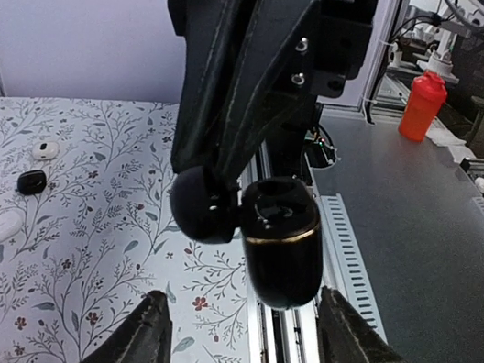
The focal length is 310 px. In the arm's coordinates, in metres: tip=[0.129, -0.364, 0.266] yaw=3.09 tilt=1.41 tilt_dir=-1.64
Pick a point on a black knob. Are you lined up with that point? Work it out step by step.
Black knob: pixel (203, 205)
Going straight down, the gripper lands at: (244, 305)
Offset right in the picture ≈ -0.015 m
Offset up in the picture ≈ 0.007 m
Picture right, in the arm's axes = (cos(yaw), sin(yaw)) = (cos(3.09), sin(3.09)) = (-0.999, 0.052)
Picture up, in the arm's axes = (-sin(yaw), cos(yaw)) = (-0.052, -0.999)
Move = offset right × picture right + offset up × picture up = -0.015 × (-0.999, 0.052) + 0.007 × (-0.052, -0.999) = (0.015, -0.008) m
New position = tip + move = (0.129, -0.364) + (0.015, -0.008) = (0.144, -0.372) m
Length of the move = √(0.015² + (-0.008)²) = 0.017 m
Lined up (within 0.02 m)? 0.017 < 0.02, so yes
